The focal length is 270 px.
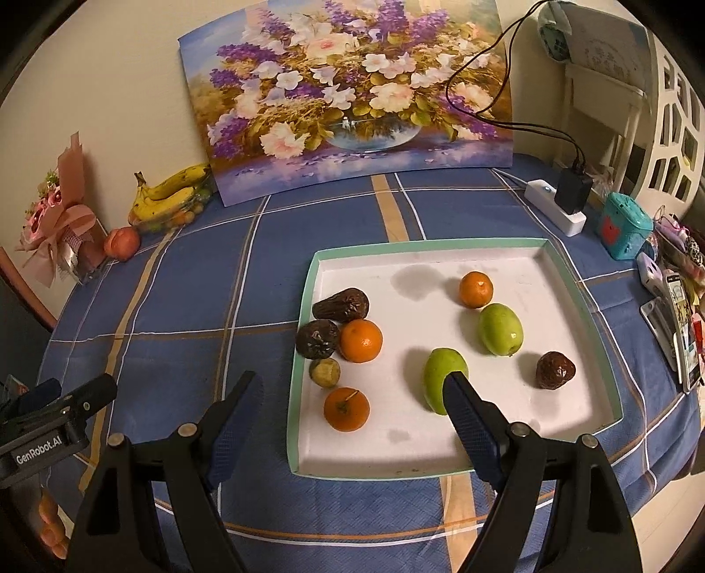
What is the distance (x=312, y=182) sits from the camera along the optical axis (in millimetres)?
447

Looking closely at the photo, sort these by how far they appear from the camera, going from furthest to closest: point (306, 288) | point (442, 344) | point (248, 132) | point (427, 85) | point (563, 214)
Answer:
point (248, 132), point (427, 85), point (563, 214), point (306, 288), point (442, 344)

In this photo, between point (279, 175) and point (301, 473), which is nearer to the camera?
point (301, 473)

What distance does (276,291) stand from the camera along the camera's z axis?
30.6 cm

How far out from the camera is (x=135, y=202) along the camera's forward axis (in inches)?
16.54

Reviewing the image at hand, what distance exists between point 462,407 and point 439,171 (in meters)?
0.451

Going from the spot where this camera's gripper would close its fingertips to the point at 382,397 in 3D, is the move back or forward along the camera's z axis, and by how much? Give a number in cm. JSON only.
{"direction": "forward", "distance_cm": 8.5}

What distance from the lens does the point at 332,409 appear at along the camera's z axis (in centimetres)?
18.8

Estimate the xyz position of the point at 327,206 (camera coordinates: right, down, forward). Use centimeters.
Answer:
(-3.7, -14.8, 39.4)

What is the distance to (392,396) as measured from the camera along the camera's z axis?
0.700 feet

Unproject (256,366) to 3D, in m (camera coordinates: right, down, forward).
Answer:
(-0.094, 0.063, 0.250)

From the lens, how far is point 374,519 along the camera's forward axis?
0.505 feet

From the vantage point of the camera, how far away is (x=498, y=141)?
387 mm

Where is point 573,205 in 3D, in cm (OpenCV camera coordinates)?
(31.9, -14.0, 27.2)

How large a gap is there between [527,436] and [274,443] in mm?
200

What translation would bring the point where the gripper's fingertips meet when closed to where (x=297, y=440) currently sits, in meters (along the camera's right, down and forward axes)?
(-0.042, 0.067, 0.054)

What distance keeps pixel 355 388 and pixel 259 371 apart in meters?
0.096

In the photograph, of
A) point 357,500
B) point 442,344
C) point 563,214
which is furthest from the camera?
point 563,214

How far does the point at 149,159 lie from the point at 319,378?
0.610m

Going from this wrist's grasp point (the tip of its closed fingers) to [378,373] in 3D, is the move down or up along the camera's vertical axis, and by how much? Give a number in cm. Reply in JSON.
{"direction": "down", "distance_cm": 2.5}

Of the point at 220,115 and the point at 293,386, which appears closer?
the point at 293,386

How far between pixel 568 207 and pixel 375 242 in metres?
0.298

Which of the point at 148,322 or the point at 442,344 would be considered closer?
the point at 442,344

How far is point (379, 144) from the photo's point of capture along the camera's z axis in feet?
1.329

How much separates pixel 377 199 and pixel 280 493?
1.257 ft

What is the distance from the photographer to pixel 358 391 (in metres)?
0.197

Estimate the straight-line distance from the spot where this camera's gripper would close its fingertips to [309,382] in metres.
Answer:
0.107
